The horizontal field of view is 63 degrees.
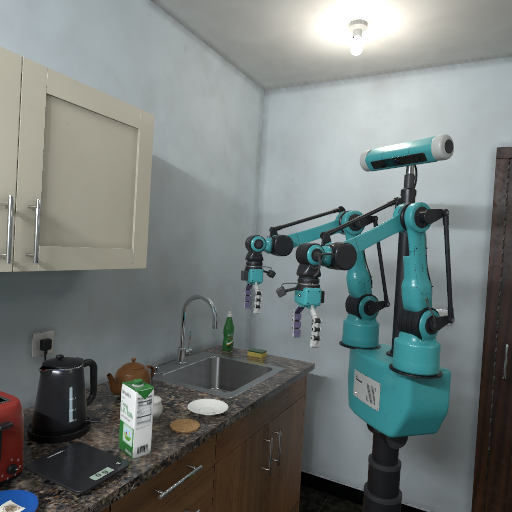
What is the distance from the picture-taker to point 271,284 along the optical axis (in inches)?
112.20

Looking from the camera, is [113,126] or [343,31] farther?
[343,31]

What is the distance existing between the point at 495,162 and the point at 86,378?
226.5 cm

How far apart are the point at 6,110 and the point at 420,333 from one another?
4.443 feet

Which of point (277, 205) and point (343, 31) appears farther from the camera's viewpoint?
point (277, 205)

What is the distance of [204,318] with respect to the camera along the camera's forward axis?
2.42 metres

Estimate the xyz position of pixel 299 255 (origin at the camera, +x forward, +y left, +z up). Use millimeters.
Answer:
(1206, -125, 1)

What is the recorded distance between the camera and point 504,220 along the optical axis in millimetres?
2190

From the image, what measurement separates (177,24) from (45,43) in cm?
79.8

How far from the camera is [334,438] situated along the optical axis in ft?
8.65

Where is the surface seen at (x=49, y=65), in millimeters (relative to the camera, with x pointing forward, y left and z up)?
(1473, 724, 668)

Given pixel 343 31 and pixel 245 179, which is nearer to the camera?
pixel 343 31

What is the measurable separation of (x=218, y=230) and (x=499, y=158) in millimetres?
1570

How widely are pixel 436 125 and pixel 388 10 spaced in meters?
0.76

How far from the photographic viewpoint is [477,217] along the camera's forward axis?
2.27 meters

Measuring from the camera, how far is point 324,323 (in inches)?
105.23

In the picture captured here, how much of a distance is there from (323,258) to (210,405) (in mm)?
762

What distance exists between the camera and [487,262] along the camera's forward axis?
225.1cm

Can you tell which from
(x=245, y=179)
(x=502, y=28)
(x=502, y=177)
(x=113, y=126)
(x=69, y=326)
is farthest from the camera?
(x=245, y=179)

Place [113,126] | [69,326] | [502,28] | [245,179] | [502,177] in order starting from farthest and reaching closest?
1. [245,179]
2. [502,177]
3. [502,28]
4. [69,326]
5. [113,126]

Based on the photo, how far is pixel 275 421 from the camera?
1.96m

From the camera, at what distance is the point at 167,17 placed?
1.99 meters

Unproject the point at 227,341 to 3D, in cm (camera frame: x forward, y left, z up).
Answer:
(243.3, 16.5, -49.6)
